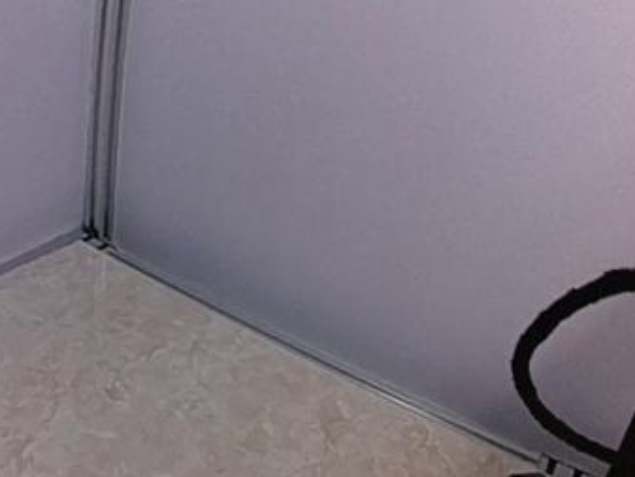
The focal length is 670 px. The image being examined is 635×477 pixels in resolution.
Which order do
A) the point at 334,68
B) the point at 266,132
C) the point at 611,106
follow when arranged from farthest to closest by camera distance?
the point at 266,132, the point at 334,68, the point at 611,106

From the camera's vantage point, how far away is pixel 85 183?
0.849 m

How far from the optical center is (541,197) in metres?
0.600

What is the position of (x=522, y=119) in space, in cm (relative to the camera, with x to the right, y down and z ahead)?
(18.8, -10.8, 58.5)

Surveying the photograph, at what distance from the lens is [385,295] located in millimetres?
718

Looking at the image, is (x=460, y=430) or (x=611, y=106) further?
(x=460, y=430)

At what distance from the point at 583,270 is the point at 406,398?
9.14 inches

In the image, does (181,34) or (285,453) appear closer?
(285,453)

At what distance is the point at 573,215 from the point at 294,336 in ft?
1.208

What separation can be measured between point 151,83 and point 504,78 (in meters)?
0.427

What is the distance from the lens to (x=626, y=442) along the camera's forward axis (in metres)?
0.137

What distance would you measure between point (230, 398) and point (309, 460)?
0.101 metres

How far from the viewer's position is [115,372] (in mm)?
614

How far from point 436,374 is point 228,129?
1.182 feet

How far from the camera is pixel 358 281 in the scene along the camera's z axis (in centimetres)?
73.0

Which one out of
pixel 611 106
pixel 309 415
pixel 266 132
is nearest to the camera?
pixel 611 106

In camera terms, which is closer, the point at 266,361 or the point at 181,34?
the point at 266,361

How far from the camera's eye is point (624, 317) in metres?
0.592

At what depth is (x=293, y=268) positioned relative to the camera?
2.523 feet

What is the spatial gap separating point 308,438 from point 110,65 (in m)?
0.512

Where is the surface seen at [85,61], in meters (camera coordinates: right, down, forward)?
(-0.284, -0.219, 0.768)

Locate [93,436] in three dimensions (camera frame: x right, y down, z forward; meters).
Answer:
(-0.192, 0.170, 0.534)

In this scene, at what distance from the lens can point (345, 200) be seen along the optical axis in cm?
70.7
